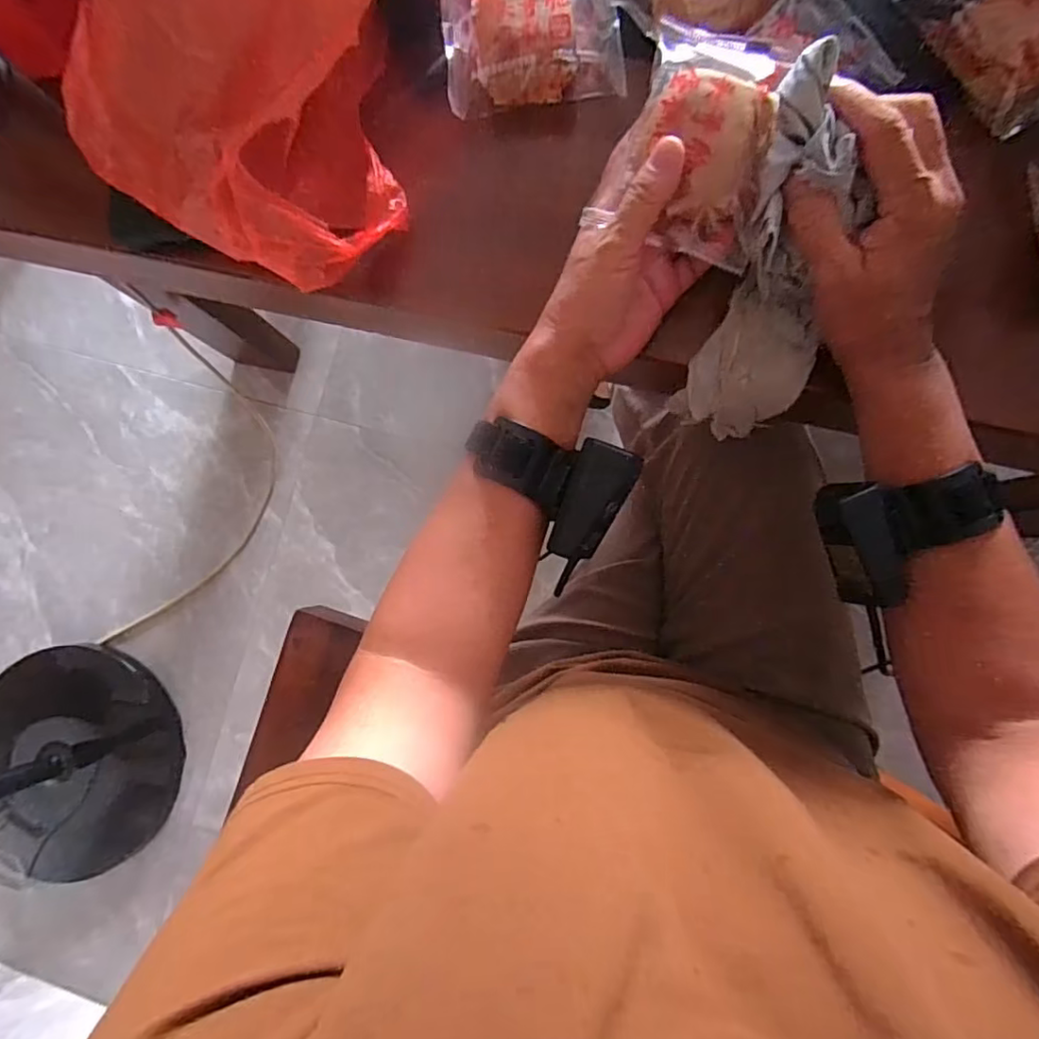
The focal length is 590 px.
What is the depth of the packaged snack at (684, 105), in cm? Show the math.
Edges: (739, 36), (675, 252)
Physical size ≈ 12.2 cm
Size in pixels = √((739 − 675)² + (252 − 36)²) = 225 px
Distance = focal length × physical size / size in pixels = 590 × 12.2 / 225 = 32.0 cm
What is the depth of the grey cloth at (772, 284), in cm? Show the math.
Edges: (838, 45), (710, 430)
Physical size ≈ 23.5 cm
Size in pixels = √((838 − 710)² + (430 − 45)²) = 406 px
Distance = focal length × physical size / size in pixels = 590 × 23.5 / 406 = 34.2 cm
